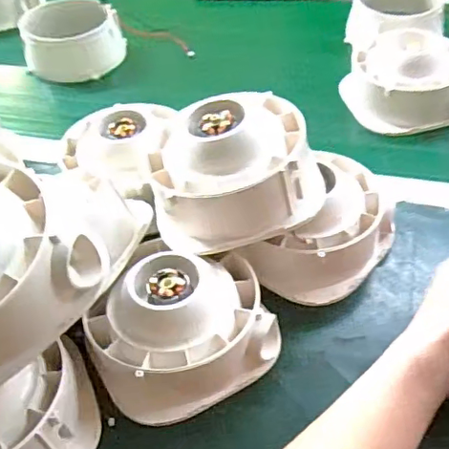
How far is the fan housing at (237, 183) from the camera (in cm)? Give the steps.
Edges: (154, 207), (315, 156)
True span ≈ 13.6 cm
Apparent span = √((315 − 154)² + (207 − 156)²) = 169 px
Focal length ≈ 550 px
Depth = focal length × true span ÷ apparent span = 550 × 13.6 ÷ 169 = 44.3 cm
